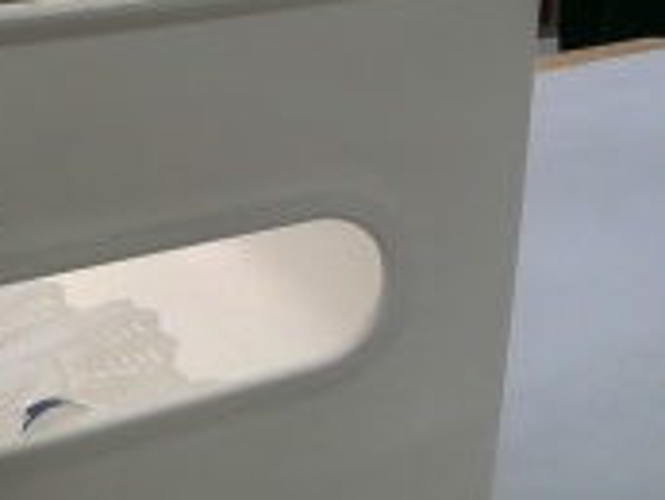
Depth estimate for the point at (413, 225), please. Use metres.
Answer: 0.139 metres
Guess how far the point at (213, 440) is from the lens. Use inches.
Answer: 5.5 inches
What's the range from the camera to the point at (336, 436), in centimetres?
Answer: 15.2 centimetres
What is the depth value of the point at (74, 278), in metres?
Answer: 0.324 metres
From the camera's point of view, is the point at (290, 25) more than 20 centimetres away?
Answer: No
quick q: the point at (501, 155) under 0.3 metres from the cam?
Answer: Yes
